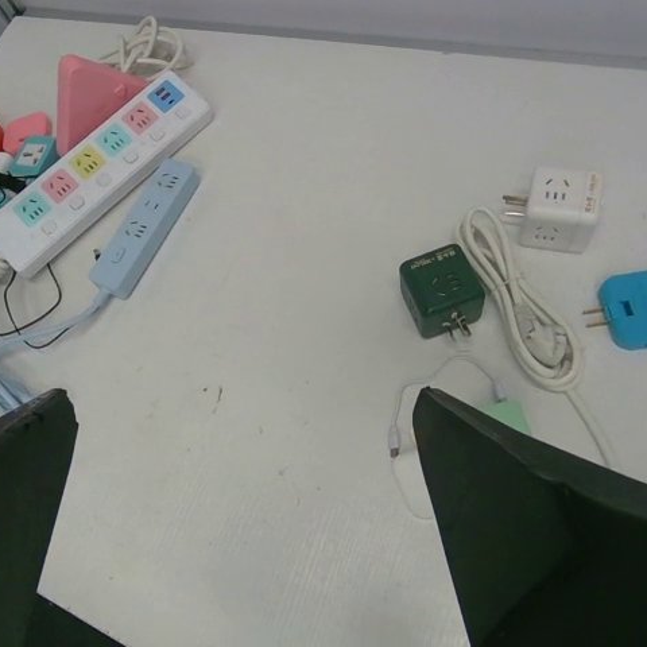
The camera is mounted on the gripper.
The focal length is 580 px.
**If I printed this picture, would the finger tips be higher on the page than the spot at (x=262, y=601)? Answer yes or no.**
yes

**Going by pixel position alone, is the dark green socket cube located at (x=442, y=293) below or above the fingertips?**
above

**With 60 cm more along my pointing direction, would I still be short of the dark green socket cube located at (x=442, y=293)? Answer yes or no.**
no

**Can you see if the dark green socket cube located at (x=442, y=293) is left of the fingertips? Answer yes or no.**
no

